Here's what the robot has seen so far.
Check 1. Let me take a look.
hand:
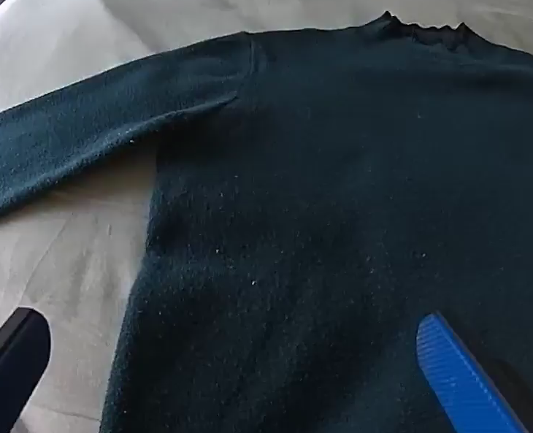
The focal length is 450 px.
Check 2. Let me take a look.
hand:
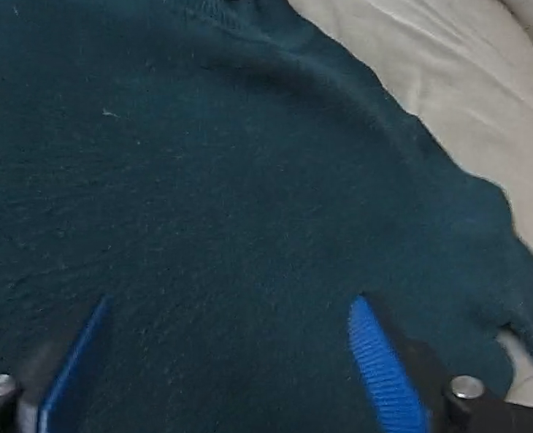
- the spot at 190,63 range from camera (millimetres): 232
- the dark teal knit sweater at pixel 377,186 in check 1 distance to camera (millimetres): 292
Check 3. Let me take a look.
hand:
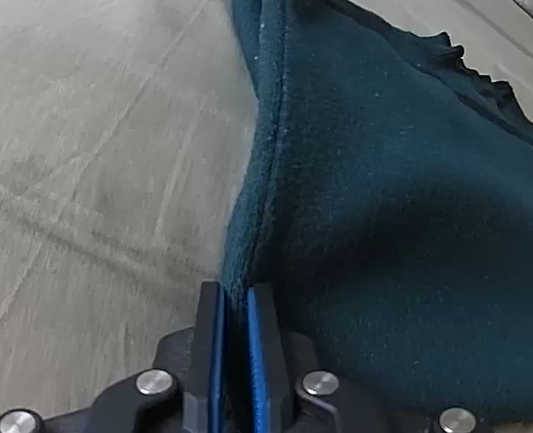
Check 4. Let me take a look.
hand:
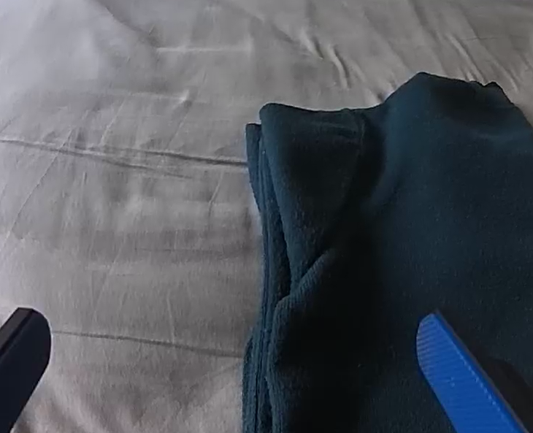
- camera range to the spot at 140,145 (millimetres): 339
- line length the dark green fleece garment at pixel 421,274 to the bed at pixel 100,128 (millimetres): 271
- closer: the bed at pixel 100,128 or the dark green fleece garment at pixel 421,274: dark green fleece garment
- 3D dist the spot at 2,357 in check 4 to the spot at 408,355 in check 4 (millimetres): 188
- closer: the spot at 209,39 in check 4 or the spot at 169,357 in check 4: spot at 169,357 in check 4
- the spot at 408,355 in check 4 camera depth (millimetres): 214
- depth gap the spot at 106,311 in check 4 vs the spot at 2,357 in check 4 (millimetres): 168
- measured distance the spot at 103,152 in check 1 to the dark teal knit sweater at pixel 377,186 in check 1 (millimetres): 187
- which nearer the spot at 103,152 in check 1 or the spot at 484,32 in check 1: spot at 103,152 in check 1
